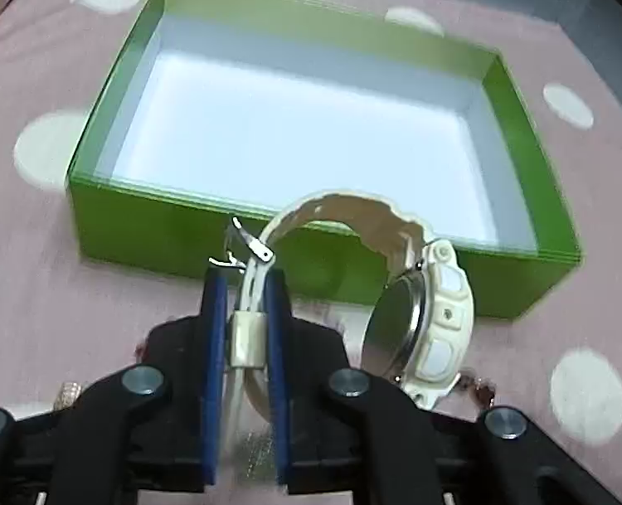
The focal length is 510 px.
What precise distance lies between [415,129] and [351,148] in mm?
68

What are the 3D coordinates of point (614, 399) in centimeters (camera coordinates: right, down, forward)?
(21.8, 11.5, 31.0)

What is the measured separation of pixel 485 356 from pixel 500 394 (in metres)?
0.026

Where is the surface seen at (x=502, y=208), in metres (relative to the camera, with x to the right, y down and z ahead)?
(0.141, -0.027, 0.356)

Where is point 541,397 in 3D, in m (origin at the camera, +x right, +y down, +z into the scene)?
(0.149, 0.099, 0.298)

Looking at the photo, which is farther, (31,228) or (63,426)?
(31,228)

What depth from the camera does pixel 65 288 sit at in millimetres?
255

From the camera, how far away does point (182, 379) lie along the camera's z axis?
0.087 meters

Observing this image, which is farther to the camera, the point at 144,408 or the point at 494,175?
the point at 494,175

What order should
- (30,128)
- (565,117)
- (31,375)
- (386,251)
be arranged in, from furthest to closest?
(565,117), (30,128), (31,375), (386,251)

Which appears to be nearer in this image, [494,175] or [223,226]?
[223,226]

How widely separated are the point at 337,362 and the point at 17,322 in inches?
8.24

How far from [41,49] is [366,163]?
0.275 meters

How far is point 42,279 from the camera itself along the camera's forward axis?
25.3cm

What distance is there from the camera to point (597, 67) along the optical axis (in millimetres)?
1666

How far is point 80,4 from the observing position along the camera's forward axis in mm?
387

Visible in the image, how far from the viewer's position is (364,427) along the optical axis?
79 millimetres

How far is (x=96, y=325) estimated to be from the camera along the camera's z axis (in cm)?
25.0

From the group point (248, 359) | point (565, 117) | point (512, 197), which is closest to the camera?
point (248, 359)

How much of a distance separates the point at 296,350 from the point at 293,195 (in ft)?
0.790

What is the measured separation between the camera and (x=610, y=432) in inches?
11.58

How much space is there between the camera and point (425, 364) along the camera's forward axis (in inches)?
4.49

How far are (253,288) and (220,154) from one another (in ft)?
0.754
